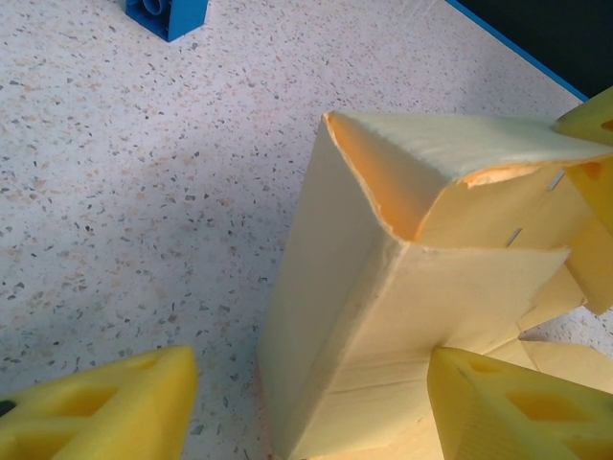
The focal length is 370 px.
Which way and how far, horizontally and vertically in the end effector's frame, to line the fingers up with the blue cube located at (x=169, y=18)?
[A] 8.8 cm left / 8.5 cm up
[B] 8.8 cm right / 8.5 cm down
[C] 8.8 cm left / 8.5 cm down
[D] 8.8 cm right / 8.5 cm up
[A]

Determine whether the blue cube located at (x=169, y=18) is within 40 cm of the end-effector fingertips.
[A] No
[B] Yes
[B]

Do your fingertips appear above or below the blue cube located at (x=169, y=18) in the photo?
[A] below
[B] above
[A]

